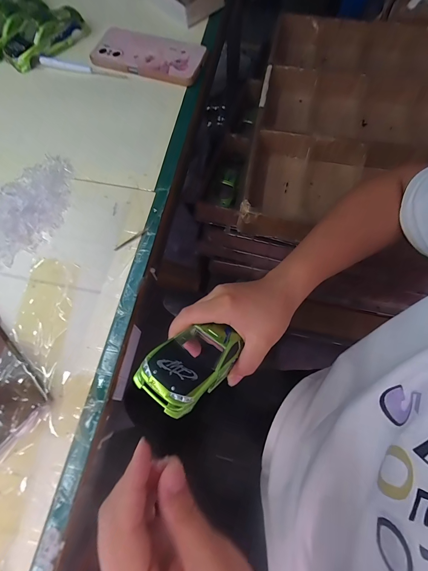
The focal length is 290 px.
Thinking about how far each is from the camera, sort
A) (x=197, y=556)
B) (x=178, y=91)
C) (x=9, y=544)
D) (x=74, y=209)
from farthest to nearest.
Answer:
1. (x=178, y=91)
2. (x=74, y=209)
3. (x=9, y=544)
4. (x=197, y=556)

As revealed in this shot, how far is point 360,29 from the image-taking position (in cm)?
43.2

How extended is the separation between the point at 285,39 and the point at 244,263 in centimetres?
39.3

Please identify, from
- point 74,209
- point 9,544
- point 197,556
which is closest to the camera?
point 197,556

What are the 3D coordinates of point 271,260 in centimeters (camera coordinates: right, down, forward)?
(10.6, -4.5, 53.0)

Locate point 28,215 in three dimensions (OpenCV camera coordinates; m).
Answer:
(-0.210, -0.079, 0.327)

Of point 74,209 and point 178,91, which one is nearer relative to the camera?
point 74,209

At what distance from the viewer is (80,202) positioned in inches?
13.44

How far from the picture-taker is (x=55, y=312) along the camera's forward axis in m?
0.296

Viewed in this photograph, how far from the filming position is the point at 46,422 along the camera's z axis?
25.7cm

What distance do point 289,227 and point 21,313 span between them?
33.2cm

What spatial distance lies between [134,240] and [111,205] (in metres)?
0.055

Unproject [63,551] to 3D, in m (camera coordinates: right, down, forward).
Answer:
(-0.120, 0.212, 0.230)

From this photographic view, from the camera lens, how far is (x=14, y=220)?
1.066 ft

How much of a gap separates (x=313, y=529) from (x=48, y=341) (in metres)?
0.328

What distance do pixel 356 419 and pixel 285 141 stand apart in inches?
15.08

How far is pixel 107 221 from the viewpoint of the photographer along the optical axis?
1.088 feet

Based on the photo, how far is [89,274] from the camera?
309 mm

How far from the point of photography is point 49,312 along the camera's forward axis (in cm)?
29.6

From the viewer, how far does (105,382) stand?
0.894 ft

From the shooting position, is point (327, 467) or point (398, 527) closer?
point (398, 527)
